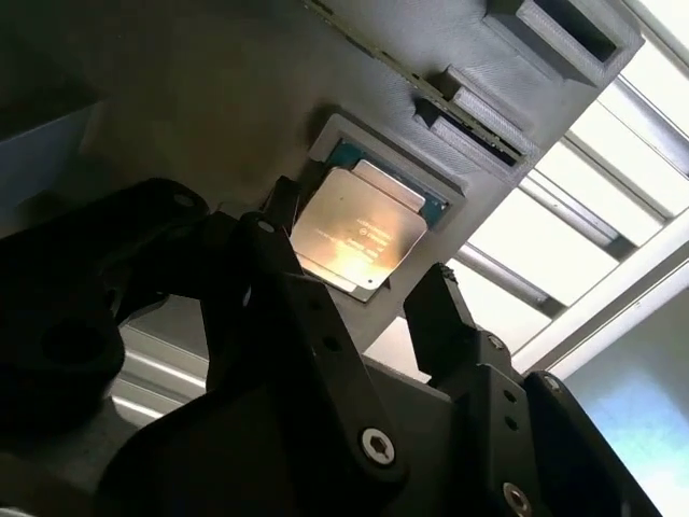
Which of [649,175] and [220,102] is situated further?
[649,175]

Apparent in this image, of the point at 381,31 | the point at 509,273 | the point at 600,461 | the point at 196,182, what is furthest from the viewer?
the point at 509,273

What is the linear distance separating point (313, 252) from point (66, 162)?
9.3 cm

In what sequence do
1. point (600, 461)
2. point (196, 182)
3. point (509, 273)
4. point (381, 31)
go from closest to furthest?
1. point (600, 461)
2. point (381, 31)
3. point (196, 182)
4. point (509, 273)

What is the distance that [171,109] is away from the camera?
0.146 meters

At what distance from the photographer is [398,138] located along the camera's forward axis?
0.499 feet

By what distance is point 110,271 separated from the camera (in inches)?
3.02

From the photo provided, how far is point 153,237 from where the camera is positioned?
89mm

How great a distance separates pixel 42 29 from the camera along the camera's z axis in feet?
0.438

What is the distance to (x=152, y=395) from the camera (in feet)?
0.765

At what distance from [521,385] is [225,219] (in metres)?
0.089

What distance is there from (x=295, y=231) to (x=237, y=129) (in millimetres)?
41

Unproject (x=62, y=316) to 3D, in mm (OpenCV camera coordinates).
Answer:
(-41, 9, 62)

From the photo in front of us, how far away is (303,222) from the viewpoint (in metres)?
0.154

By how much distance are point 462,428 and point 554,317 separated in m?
0.145

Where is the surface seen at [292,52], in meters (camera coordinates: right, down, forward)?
(-0.017, -0.067, 0.138)

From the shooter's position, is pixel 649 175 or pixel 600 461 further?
pixel 649 175

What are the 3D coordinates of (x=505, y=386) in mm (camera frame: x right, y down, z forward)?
(37, 29, 96)

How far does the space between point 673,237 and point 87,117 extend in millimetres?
238

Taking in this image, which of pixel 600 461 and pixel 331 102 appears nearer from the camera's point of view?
pixel 600 461

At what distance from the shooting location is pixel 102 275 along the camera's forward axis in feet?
0.242

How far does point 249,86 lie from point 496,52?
0.082 m

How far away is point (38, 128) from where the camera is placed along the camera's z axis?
0.119 m
